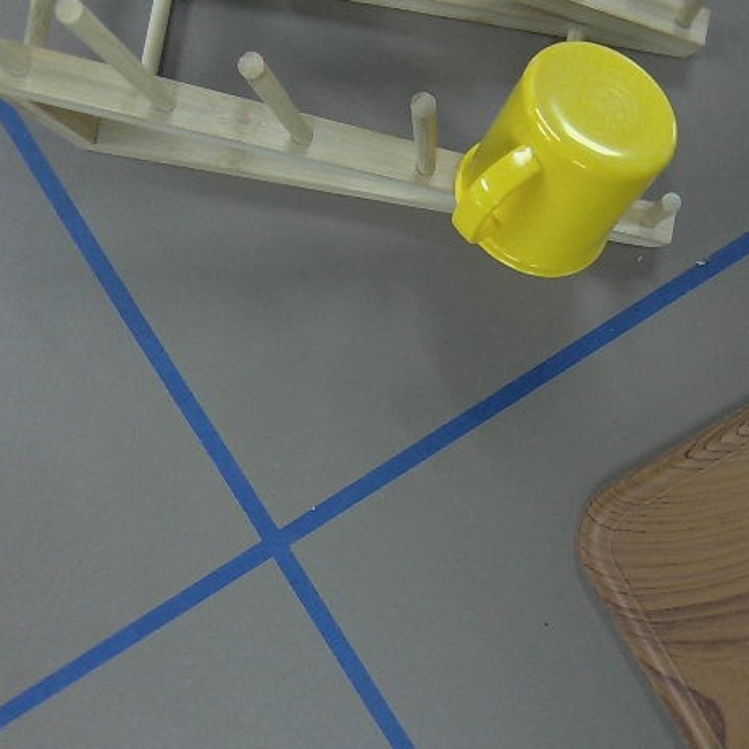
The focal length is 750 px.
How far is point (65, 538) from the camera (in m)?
0.39
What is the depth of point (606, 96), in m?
0.29
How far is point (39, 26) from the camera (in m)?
0.33
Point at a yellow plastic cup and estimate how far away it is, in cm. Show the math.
Location: (570, 159)
Endpoints: (497, 259), (633, 62)
Span in pixels = sqrt((633 - 497)^2 + (259 - 62)^2) = 239 px
Physical span ≈ 9.4 cm
Distance from the camera = focal length * physical span / span in pixels = 750 * 9.4 / 239 = 29.5 cm
